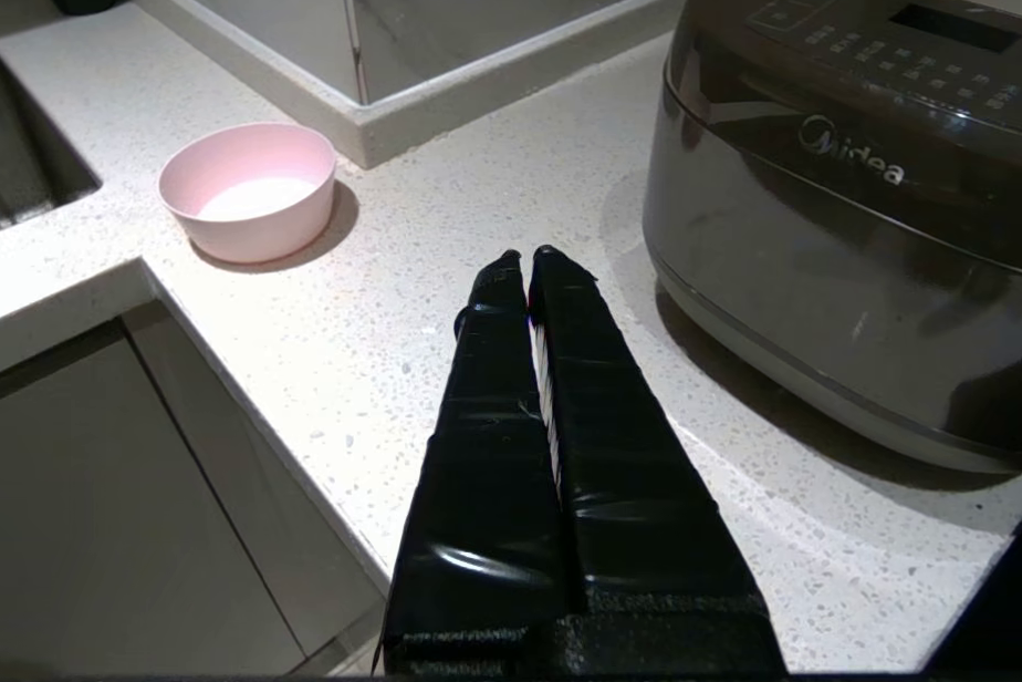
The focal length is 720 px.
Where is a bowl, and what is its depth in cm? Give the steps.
Pixel: (247, 178)
Edges: (159, 193), (333, 193)
Size in the image = 333 - 159 = 174 px
True size ≈ 12.2 cm
Distance = focal length * true size / size in the image = 720 * 12.2 / 174 = 50.5 cm
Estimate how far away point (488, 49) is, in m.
0.599
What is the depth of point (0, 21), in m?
0.792
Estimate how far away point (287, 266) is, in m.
0.481
